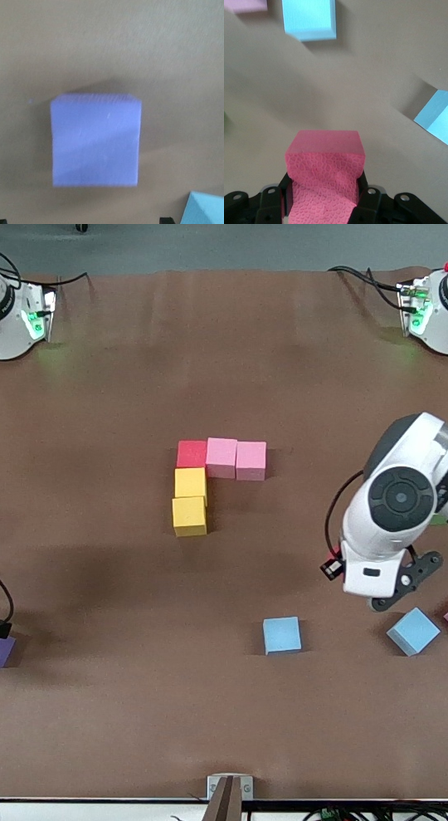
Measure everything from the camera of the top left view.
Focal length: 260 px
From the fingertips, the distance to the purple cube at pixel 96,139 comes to 55 millimetres.
